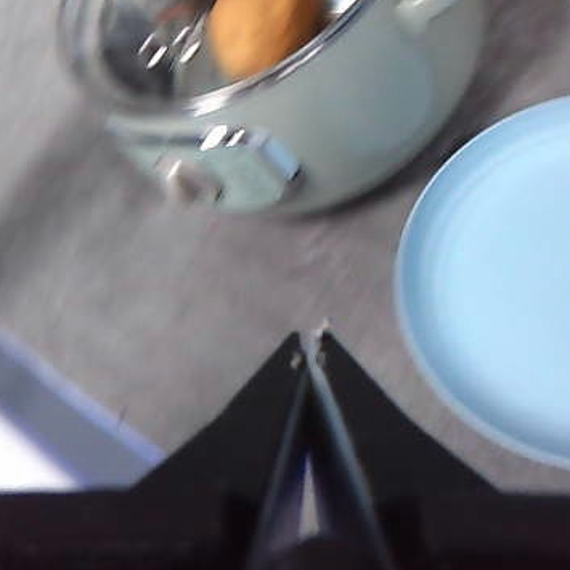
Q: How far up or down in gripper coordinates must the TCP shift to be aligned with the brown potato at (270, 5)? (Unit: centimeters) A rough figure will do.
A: 3 centimeters up
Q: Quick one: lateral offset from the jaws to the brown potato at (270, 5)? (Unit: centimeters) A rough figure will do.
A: 2 centimeters left
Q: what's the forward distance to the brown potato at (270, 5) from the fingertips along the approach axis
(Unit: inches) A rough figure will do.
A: About 13 inches
